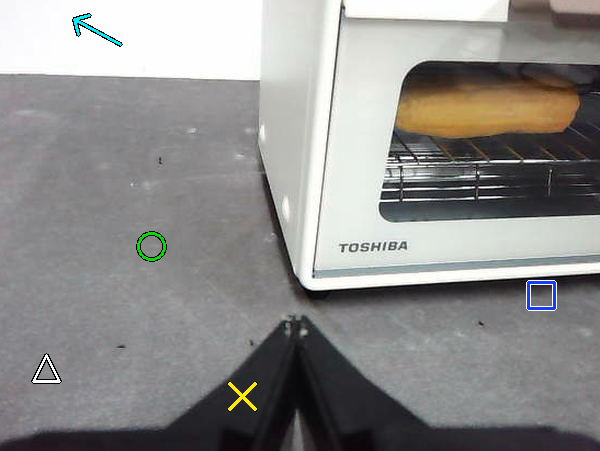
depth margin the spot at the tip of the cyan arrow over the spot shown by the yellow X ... 55.6 cm
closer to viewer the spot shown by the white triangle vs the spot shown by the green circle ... the spot shown by the white triangle
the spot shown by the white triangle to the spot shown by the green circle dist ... 11.7 cm
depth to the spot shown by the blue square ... 34.0 cm
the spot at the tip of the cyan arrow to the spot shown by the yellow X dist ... 68.9 cm
